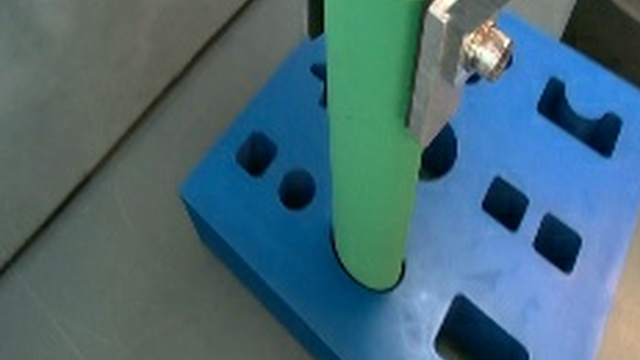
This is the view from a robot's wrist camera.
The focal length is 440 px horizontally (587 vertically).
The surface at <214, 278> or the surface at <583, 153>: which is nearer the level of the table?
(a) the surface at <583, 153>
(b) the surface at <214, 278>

b

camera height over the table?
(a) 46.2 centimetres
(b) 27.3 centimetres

b

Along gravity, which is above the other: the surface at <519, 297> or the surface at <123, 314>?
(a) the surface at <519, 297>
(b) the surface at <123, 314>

a

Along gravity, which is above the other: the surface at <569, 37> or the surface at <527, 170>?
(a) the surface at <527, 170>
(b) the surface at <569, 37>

a

